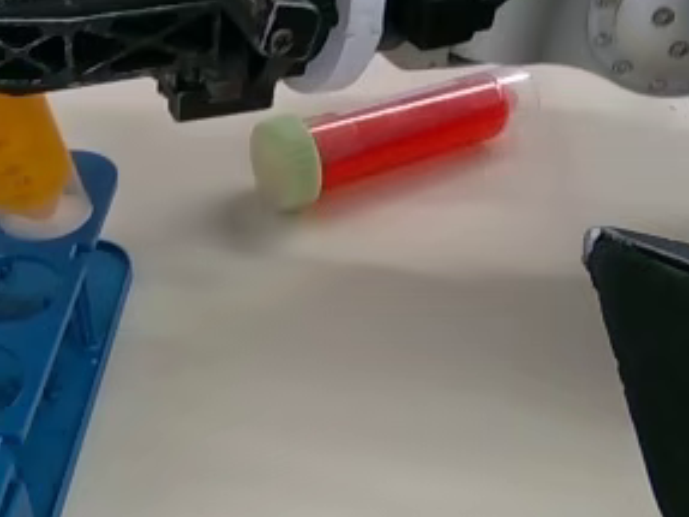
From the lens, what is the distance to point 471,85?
38.0cm

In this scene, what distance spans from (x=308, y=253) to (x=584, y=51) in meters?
0.115

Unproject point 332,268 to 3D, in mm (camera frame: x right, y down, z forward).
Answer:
(-5, 3, 334)

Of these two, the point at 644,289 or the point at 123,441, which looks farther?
the point at 123,441

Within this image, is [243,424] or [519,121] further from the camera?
[519,121]

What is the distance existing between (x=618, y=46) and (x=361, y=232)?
116 mm

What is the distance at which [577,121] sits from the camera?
42.0 centimetres

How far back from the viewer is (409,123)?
0.362 m

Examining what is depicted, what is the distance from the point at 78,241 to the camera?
26.2 cm

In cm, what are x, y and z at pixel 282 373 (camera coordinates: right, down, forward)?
(-2.0, 3.5, 29.4)

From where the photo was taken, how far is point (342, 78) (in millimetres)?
248

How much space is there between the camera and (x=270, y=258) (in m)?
0.335

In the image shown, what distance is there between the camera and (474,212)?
0.365m

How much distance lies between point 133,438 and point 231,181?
13.0 centimetres

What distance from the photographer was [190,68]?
0.757ft

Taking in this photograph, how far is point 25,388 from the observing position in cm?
21.8

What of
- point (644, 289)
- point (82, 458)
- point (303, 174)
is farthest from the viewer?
point (303, 174)

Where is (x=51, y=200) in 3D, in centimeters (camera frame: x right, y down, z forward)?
(-8.1, -1.6, 25.6)

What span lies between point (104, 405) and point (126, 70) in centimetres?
10.8

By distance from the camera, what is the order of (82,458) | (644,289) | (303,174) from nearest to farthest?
1. (644,289)
2. (82,458)
3. (303,174)

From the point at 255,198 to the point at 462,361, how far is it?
0.107m
